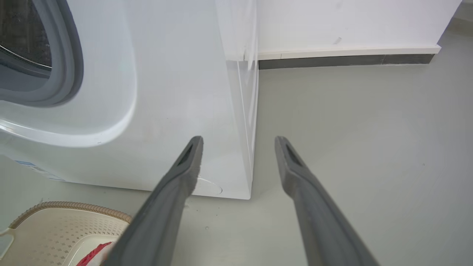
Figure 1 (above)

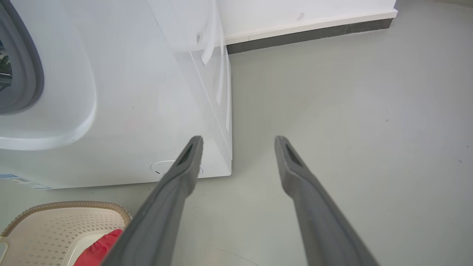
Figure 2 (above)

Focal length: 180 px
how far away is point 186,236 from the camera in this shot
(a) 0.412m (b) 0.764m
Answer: (a)
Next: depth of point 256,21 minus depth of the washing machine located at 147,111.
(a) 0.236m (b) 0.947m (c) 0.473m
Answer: (c)
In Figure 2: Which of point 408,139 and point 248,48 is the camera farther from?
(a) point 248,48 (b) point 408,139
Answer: (a)
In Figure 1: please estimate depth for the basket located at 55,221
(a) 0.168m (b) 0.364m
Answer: (b)
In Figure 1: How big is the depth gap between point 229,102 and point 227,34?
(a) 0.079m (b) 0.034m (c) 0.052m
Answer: (b)
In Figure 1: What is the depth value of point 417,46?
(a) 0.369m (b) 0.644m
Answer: (b)
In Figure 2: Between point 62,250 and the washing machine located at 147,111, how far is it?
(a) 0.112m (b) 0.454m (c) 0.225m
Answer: (b)
